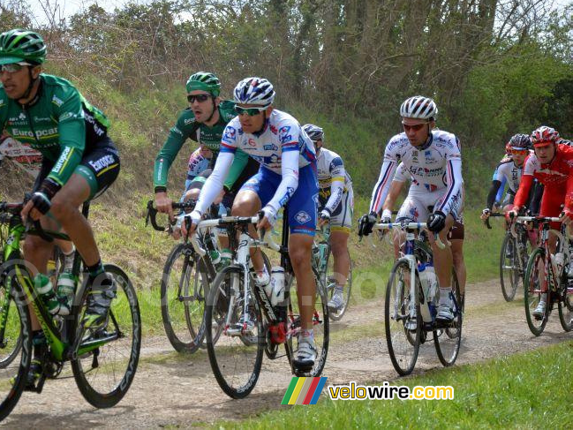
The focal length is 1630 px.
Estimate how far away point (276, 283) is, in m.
12.77
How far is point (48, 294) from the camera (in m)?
10.08
